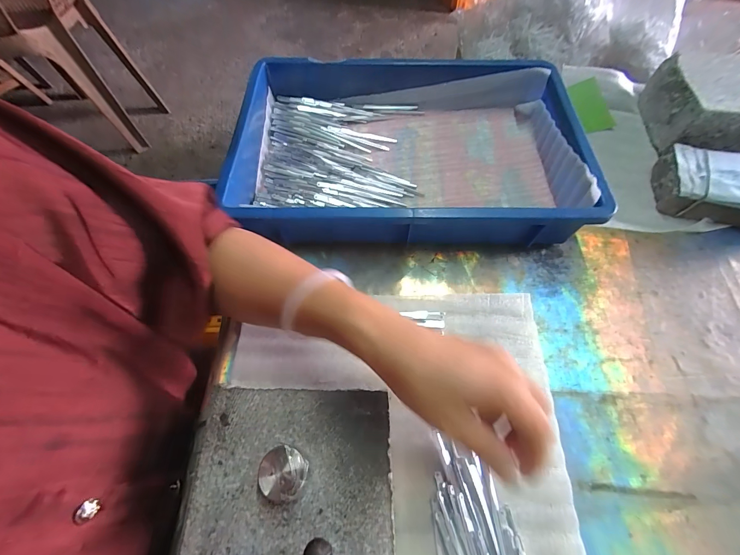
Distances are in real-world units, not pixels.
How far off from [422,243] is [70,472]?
36.5 centimetres

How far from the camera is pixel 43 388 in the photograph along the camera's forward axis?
18.9cm

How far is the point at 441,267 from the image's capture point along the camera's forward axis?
40.8 centimetres

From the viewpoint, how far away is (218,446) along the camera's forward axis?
267mm

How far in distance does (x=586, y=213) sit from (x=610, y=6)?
81.7 cm

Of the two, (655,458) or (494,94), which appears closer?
(655,458)

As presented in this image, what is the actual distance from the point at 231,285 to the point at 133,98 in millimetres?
1732

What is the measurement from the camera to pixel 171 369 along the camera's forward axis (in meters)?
0.31

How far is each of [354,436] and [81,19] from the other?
5.125 ft

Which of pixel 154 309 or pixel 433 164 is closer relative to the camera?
pixel 154 309

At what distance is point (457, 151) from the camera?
489 mm

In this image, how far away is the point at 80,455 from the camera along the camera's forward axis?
20.0 cm

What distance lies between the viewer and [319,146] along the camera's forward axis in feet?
1.58

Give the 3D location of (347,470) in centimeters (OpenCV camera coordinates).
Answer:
(-1.7, 14.8, 25.7)

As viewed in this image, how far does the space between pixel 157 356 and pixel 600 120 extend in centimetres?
69.1

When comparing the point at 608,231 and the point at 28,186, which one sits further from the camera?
the point at 608,231

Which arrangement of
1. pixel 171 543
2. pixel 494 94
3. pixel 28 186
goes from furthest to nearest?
pixel 494 94, pixel 171 543, pixel 28 186

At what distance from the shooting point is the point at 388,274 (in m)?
0.40

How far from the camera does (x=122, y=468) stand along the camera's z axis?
22.5 cm

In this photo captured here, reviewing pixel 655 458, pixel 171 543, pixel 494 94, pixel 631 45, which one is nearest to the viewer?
pixel 171 543

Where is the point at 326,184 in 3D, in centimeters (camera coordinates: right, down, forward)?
(-5.7, -12.2, 44.2)

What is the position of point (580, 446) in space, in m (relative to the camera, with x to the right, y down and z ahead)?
(0.197, 0.157, 0.313)

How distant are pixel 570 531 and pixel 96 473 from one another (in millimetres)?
357
